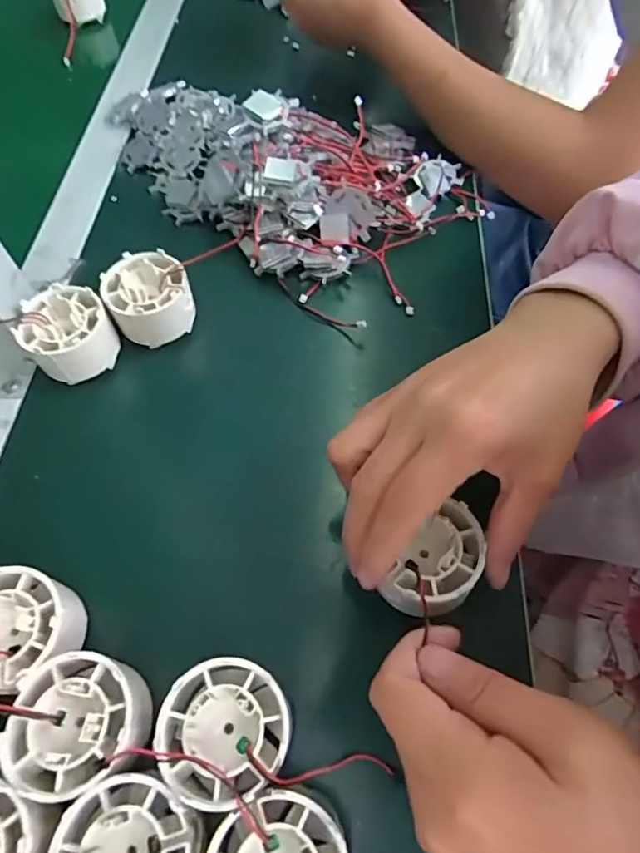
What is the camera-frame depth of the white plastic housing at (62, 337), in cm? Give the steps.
Opposite edges: (40, 292), (89, 380)
Real span across the line of sight ≈ 6.3 cm
Span in the image = √((89 - 40)² + (380 - 292)²) = 101 px
Focal length ≈ 520 px
Distance from the camera = focal length · real span / span in the image = 520 · 6.3 / 101 = 32.4 cm
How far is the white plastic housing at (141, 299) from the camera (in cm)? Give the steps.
Opposite edges: (148, 251), (149, 348)
Real span across the line of sight ≈ 6.3 cm
Span in the image = √((149 - 148)² + (348 - 251)²) = 97 px
Distance from the camera = focal length · real span / span in the image = 520 · 6.3 / 97 = 33.8 cm
